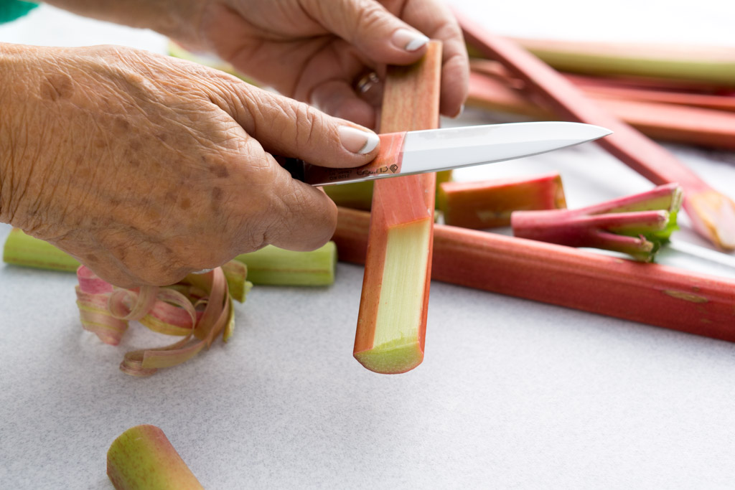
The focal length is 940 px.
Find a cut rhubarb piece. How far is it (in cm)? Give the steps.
Location: (400, 230)
Edges: (385, 371), (432, 41)
Span in the image = √((432 - 385)² + (371 - 41)²) = 333 px
Actual span ≈ 12.3 cm
Depth = focal length · actual span / span in the image = 940 · 12.3 / 333 = 34.7 cm
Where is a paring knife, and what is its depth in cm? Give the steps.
Location: (453, 150)
Edges: (292, 174), (609, 130)
Span in the image = √((609 - 292)² + (174 - 130)²) = 320 px
Actual span ≈ 11.1 cm
Depth = focal length · actual span / span in the image = 940 · 11.1 / 320 = 32.6 cm
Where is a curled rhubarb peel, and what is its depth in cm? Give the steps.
Location: (161, 314)
Edges: (81, 318), (242, 298)
Span in the image = √((242 - 81)² + (318 - 298)²) = 162 px
Actual span ≈ 6.5 cm
Depth = focal length · actual span / span in the image = 940 · 6.5 / 162 = 37.7 cm
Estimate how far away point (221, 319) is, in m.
0.38
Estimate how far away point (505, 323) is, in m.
0.39
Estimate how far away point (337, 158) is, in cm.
33.5
